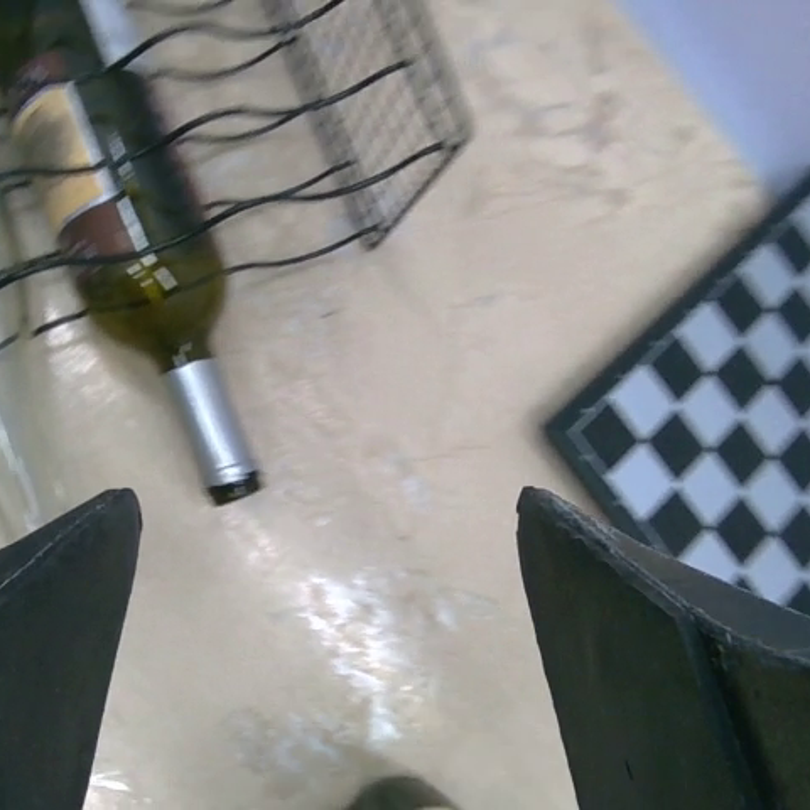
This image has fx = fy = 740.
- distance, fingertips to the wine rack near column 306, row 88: 15in
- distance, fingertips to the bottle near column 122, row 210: 9in
